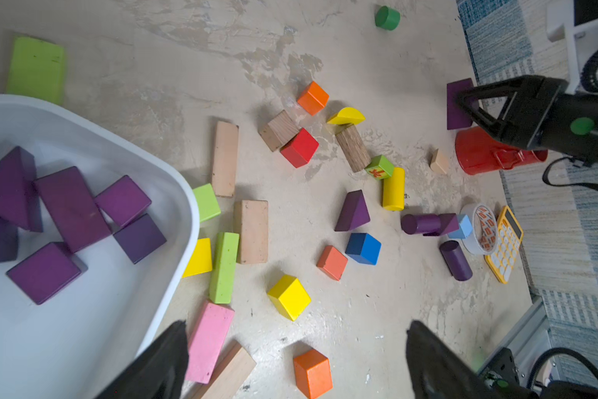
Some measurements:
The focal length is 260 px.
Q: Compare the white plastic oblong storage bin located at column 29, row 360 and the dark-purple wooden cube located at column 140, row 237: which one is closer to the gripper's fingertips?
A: the dark-purple wooden cube
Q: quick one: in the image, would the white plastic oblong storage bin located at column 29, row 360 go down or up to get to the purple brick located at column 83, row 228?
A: up
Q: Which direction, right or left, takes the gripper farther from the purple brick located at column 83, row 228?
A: right
